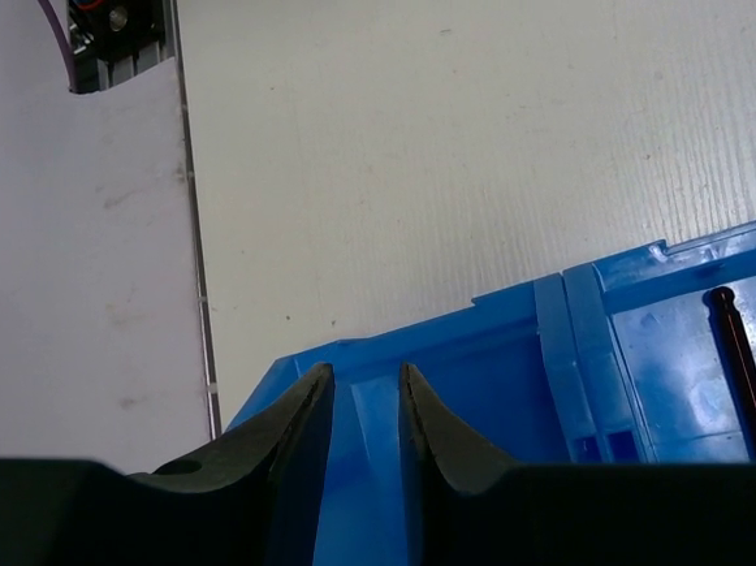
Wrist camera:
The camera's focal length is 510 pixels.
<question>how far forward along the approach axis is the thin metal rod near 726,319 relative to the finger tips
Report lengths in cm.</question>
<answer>6.7 cm</answer>
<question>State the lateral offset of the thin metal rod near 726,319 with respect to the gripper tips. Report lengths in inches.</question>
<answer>right 6.4 in</answer>
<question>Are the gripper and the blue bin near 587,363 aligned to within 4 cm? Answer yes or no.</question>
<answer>no</answer>
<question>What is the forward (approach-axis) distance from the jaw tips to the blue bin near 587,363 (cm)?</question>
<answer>0.9 cm</answer>
